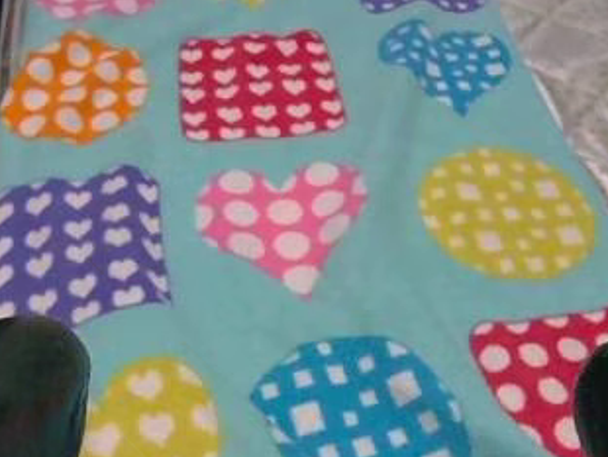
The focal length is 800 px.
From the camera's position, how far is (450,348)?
0.508 meters

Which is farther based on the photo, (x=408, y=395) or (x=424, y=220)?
(x=424, y=220)

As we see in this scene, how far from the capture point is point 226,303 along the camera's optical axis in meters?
0.520

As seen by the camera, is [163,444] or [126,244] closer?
[163,444]

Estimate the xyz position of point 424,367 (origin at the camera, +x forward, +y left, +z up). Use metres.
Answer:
(0.488, -0.075, -0.087)

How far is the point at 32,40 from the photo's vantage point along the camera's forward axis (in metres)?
0.696

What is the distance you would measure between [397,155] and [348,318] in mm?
175

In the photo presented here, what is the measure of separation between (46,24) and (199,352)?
38.2cm

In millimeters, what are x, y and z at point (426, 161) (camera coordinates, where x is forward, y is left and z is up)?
(643, -97, 52)

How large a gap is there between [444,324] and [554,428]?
96 mm

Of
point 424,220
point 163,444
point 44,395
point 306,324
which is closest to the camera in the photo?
point 44,395

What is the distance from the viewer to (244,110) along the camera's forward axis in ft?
2.191

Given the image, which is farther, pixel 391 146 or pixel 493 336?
pixel 391 146

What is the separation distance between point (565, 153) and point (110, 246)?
0.379m

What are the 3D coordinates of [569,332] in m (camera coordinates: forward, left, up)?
(0.535, -0.179, -0.071)

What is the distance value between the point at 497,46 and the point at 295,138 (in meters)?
0.246

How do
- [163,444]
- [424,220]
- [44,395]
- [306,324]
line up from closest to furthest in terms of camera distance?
[44,395] < [163,444] < [306,324] < [424,220]

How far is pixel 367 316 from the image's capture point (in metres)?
0.521

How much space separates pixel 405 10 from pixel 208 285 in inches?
15.68

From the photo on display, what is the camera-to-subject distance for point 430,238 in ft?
1.912

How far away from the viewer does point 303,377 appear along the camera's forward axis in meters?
0.485

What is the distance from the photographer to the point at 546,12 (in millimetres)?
831

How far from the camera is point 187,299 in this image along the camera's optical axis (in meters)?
0.518
